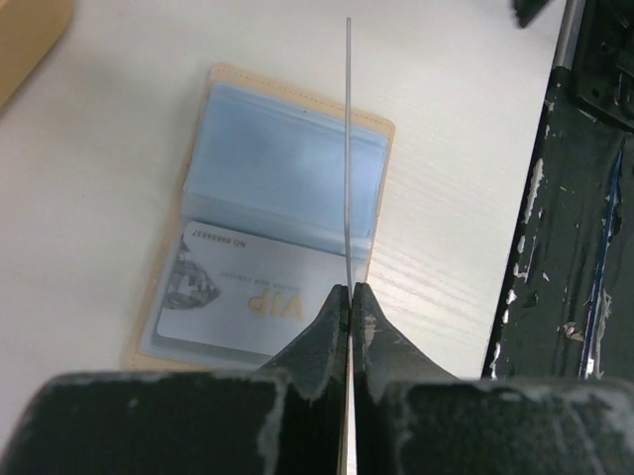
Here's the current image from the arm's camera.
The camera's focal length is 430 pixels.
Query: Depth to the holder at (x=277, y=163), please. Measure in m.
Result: 0.221 m.
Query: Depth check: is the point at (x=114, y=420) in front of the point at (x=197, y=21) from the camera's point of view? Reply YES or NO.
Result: YES.
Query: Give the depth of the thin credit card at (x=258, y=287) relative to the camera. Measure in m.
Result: 0.208 m.
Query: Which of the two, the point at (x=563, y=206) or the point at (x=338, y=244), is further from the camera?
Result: The point at (x=563, y=206).
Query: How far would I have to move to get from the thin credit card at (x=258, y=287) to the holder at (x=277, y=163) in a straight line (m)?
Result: 0.063 m.
